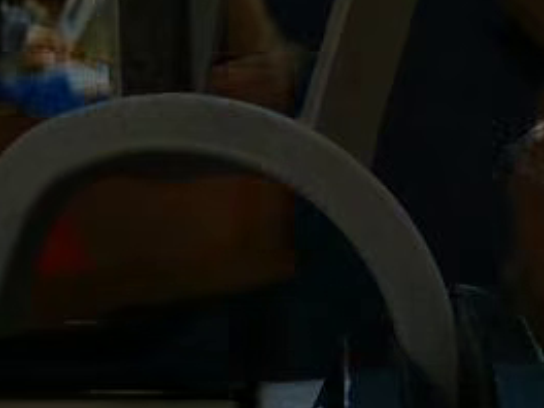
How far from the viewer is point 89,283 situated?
486mm

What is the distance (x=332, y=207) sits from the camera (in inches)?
3.62

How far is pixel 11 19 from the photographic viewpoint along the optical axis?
528 mm

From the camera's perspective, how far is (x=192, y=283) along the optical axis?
1.670 ft

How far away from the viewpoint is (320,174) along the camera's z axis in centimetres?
8.9

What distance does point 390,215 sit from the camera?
9.4 centimetres

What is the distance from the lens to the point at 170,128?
9.2 centimetres
